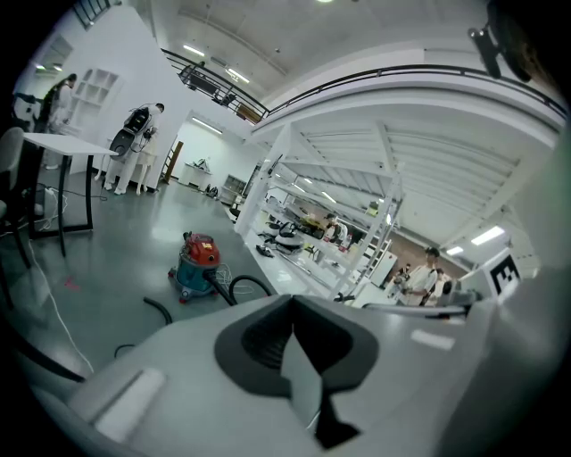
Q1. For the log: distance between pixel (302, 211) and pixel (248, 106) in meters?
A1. 4.61

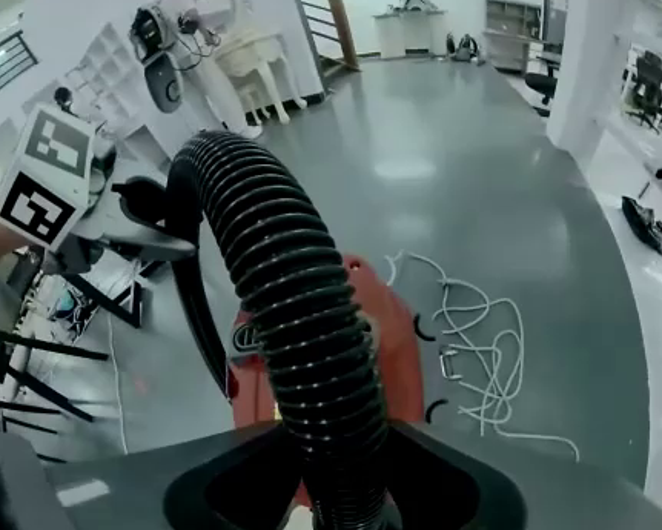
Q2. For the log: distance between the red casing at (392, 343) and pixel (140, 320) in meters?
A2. 1.34

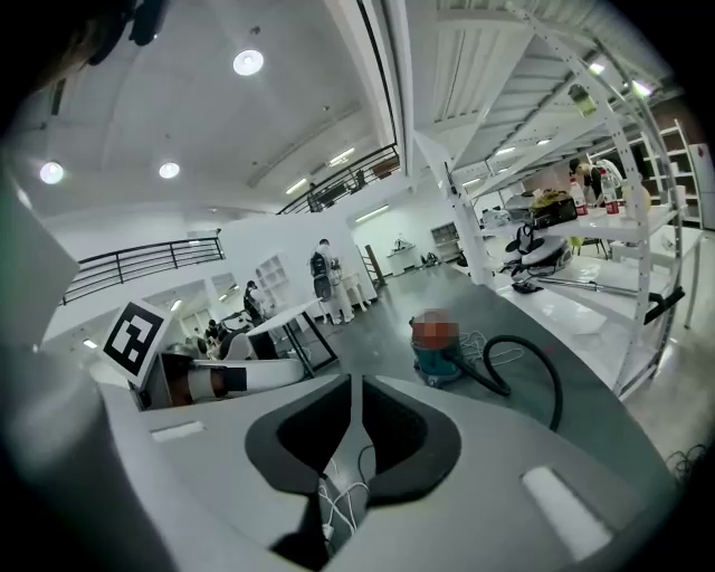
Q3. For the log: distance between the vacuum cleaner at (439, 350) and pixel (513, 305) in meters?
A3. 1.13

